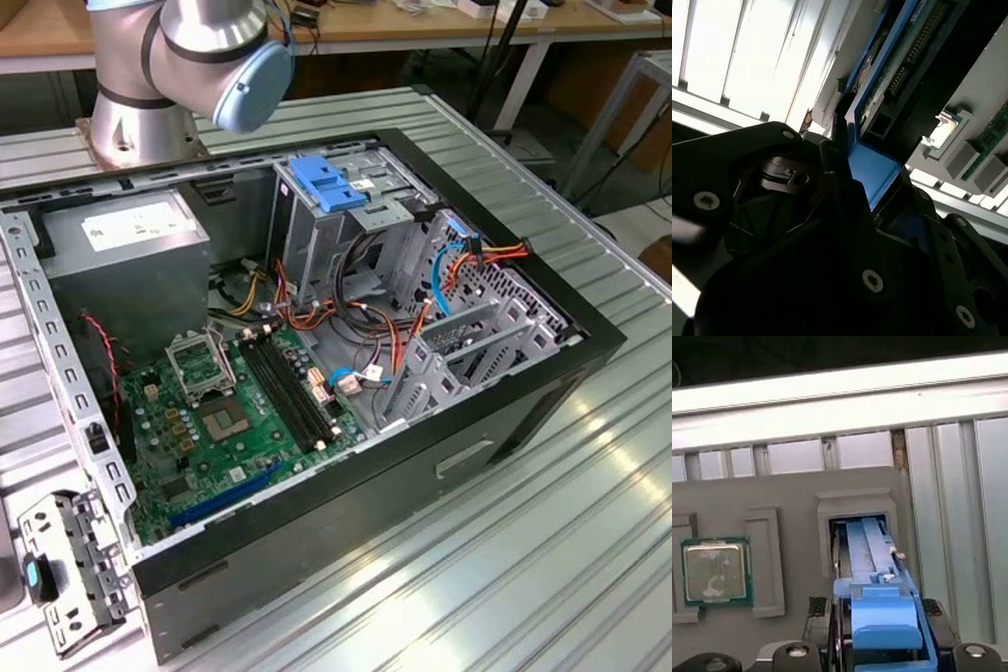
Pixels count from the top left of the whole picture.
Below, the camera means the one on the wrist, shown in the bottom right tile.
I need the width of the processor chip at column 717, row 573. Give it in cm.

3.6

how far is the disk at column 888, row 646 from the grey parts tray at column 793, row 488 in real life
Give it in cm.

15.9

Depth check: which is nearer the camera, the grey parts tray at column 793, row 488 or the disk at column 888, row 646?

disk

